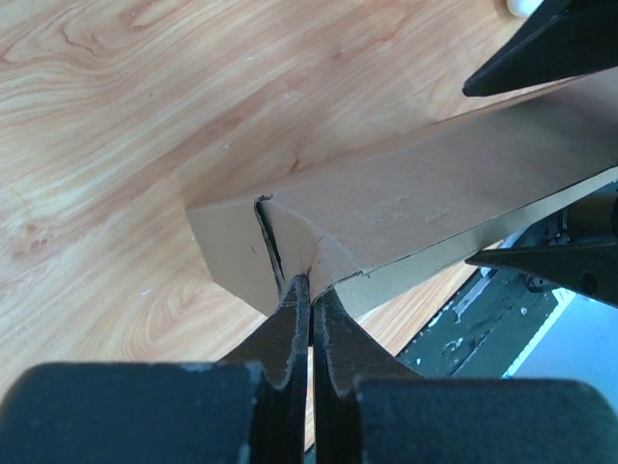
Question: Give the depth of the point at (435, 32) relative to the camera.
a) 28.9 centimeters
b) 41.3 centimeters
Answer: b

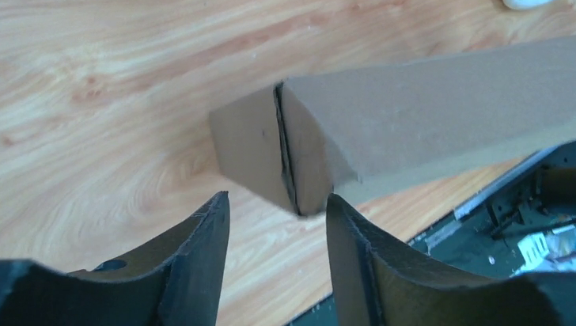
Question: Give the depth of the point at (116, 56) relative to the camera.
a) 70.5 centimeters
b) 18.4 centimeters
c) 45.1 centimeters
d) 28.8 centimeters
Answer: d

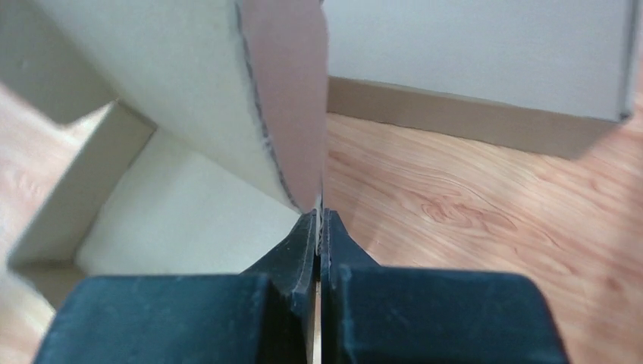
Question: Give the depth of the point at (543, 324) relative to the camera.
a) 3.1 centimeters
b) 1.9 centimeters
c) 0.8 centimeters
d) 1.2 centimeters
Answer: a

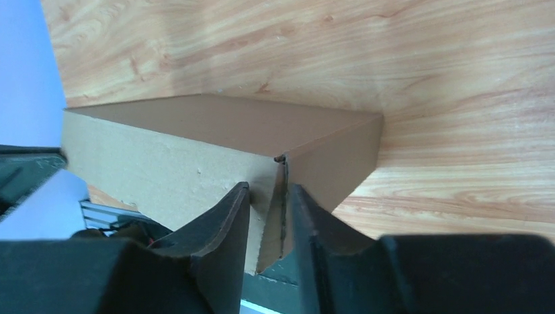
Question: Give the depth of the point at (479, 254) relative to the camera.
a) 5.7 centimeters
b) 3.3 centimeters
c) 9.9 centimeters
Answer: b

